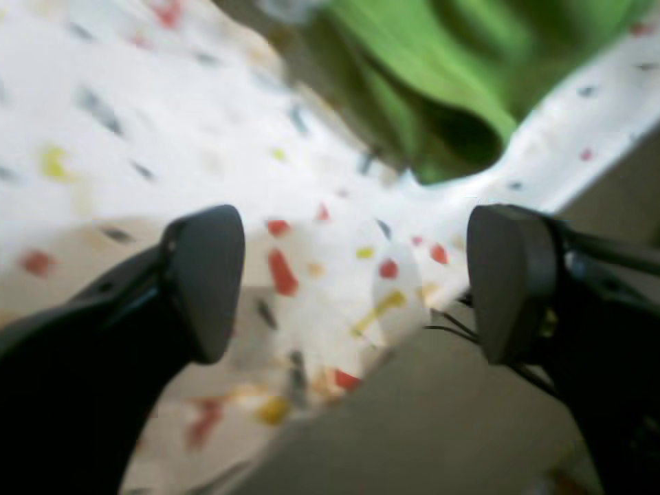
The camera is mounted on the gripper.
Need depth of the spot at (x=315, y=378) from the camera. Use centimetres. Around 17.0 centimeters.
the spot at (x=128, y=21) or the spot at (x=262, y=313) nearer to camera The spot at (x=128, y=21).
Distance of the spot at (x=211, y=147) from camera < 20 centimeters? Yes.
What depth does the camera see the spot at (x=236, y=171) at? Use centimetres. Around 14.9 centimeters.
